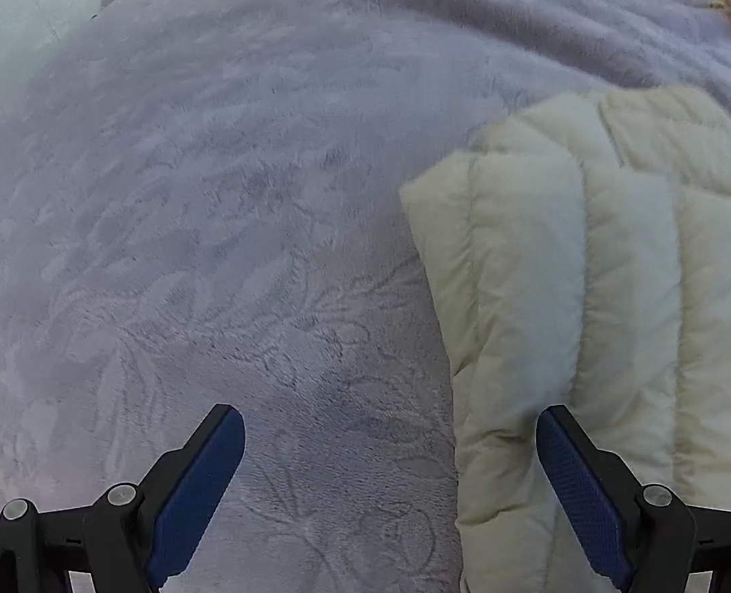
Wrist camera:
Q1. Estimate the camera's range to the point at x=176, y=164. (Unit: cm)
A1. 22.5 centimetres

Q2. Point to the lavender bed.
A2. x=250, y=173

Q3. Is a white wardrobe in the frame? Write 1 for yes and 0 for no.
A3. 0

